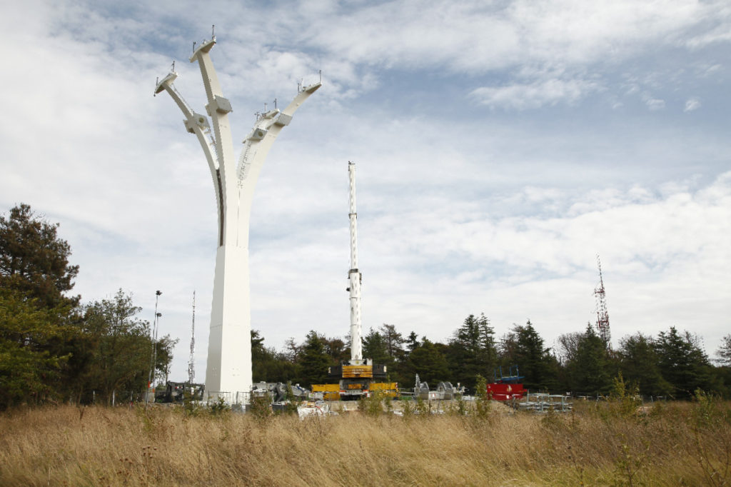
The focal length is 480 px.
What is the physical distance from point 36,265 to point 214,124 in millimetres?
12194

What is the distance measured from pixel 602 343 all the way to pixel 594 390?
859cm

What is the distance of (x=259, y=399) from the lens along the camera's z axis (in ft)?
45.8

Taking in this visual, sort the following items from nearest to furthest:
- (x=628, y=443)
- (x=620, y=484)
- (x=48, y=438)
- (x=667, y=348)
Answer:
1. (x=620, y=484)
2. (x=628, y=443)
3. (x=48, y=438)
4. (x=667, y=348)

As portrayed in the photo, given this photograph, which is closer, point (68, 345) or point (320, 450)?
point (320, 450)

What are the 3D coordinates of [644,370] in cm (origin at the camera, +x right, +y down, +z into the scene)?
(2338, 1066, 4047)

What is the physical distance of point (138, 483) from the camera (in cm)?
716

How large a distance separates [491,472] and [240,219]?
2453cm

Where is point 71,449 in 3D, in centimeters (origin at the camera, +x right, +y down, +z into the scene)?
(-583, 409, 960)

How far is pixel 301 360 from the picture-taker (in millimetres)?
60656

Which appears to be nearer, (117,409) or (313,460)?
(313,460)

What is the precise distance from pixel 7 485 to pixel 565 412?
14807mm

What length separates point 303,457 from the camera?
8195mm

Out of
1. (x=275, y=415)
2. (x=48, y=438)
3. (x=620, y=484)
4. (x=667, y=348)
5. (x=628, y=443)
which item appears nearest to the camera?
(x=620, y=484)

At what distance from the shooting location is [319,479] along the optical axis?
6883mm

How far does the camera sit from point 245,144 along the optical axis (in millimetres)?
30531

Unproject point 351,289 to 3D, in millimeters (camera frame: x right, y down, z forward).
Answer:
(-1220, 4036, 42406)

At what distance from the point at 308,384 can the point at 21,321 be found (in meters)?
46.0

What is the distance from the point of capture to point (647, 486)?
18.2ft

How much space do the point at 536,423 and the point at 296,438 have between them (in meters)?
5.23

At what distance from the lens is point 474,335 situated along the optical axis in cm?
5706

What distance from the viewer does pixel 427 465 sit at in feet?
23.4

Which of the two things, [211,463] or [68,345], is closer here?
[211,463]
